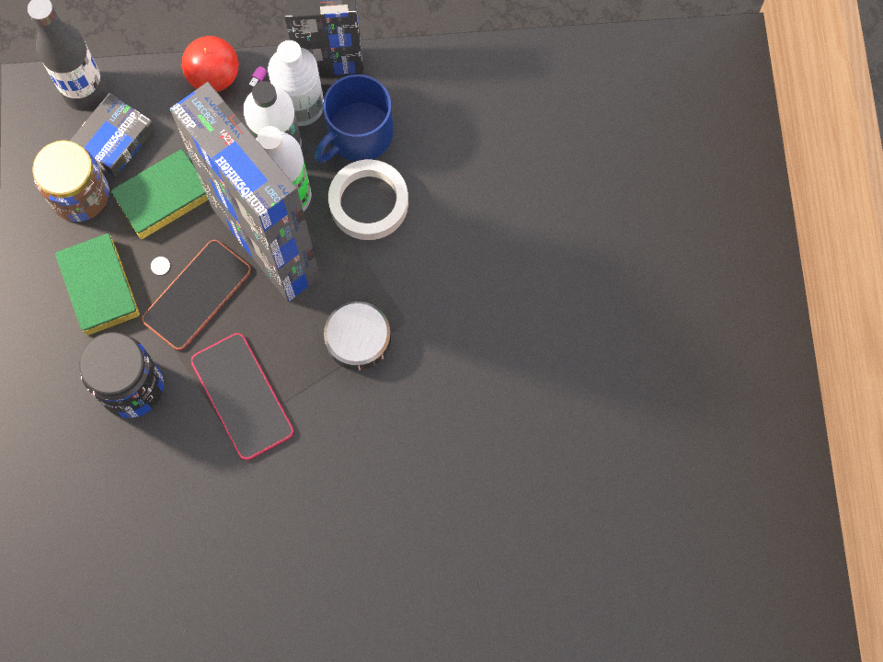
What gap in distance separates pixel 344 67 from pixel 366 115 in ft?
0.23

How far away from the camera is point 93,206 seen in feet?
6.25

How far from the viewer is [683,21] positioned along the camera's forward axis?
6.618ft

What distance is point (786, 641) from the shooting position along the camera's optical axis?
178.3 cm

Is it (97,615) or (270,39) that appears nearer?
(97,615)

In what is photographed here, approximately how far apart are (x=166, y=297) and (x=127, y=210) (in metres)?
0.13

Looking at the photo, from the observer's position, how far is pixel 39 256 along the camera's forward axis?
192.2 centimetres

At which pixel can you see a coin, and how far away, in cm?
(160,266), 191.5 cm

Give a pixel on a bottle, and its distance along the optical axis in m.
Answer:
(298, 80), 1.860 m

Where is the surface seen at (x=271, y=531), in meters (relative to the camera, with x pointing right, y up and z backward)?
(-0.213, -0.252, -1.821)

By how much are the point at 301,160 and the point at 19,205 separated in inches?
16.17

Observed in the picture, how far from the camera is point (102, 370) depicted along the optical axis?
5.751ft

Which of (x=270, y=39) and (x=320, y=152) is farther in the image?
(x=270, y=39)

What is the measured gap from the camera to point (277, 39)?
2871 millimetres

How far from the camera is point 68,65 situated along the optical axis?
1.86 metres

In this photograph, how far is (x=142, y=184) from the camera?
1.92 m

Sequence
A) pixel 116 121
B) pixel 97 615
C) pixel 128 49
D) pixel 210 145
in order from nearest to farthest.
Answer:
pixel 210 145, pixel 97 615, pixel 116 121, pixel 128 49

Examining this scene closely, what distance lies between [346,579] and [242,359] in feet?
1.02

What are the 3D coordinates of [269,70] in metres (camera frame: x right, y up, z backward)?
(-0.221, 0.336, -1.872)
